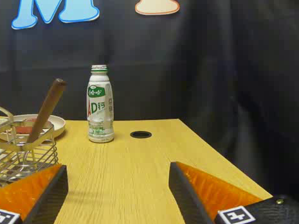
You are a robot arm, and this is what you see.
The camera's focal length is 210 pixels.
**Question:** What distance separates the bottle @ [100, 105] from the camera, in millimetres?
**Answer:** 472 mm.

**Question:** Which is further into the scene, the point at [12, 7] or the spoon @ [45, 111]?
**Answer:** The point at [12, 7].

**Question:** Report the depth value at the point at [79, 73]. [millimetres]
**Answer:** 679 mm.

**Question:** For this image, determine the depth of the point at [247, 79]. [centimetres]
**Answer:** 64.6 cm.

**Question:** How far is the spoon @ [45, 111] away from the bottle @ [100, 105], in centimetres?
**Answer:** 23.5 cm.

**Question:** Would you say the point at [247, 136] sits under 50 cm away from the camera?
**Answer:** No.

